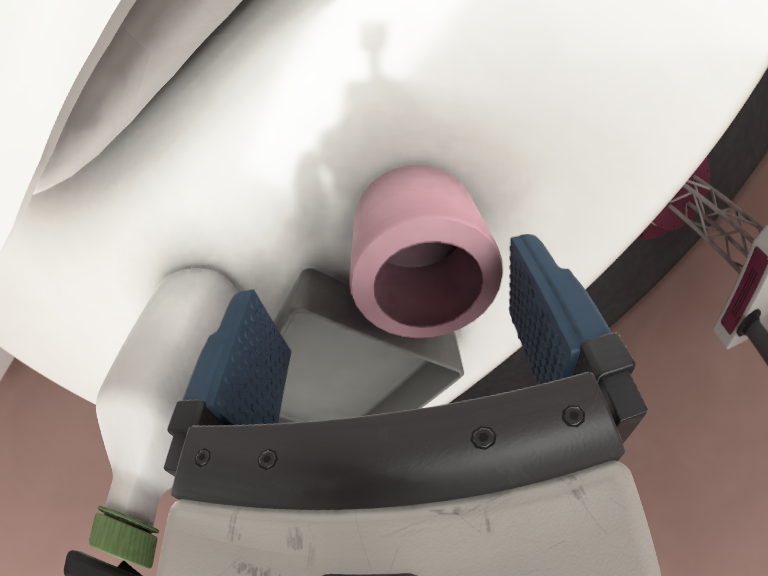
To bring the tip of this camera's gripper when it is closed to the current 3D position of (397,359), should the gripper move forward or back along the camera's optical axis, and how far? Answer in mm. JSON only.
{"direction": "forward", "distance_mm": 108}

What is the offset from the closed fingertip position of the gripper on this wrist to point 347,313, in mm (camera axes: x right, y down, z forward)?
(-20, 8, 46)

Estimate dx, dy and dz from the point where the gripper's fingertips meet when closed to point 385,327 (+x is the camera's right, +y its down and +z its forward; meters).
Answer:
(-0.001, 0.011, 0.013)

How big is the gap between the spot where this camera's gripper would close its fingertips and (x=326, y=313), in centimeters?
4.8

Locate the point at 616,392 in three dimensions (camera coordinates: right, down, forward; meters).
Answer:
(0.051, 0.023, 0.062)

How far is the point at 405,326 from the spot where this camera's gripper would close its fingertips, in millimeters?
18

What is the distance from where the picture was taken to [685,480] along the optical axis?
846mm

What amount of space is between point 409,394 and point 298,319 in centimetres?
9.6

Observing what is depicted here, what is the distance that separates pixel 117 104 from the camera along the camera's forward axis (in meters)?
0.09

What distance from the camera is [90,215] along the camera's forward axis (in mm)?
156

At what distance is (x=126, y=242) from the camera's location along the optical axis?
6.74 inches

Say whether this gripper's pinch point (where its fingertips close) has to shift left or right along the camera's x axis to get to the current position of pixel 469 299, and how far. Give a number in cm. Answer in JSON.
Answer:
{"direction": "right", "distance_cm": 3.7}

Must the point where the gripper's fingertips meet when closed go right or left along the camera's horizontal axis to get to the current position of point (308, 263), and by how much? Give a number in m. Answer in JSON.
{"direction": "left", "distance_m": 0.043}

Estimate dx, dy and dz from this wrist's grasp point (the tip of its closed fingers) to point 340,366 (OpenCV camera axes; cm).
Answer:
(-3.2, 5.1, 11.1)

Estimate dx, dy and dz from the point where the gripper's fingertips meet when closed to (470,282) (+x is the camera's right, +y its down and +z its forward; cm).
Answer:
(3.9, -0.8, 2.5)

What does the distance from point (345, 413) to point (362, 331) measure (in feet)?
0.47

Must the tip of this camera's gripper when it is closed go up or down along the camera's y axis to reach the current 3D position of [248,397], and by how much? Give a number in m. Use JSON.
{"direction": "down", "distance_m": 0.031}

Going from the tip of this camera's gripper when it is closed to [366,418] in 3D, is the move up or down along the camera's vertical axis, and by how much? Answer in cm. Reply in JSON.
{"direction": "down", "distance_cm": 2.1}

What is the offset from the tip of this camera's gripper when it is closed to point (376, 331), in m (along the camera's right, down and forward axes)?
(-0.005, 0.018, 0.049)

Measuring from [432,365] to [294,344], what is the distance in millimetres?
95
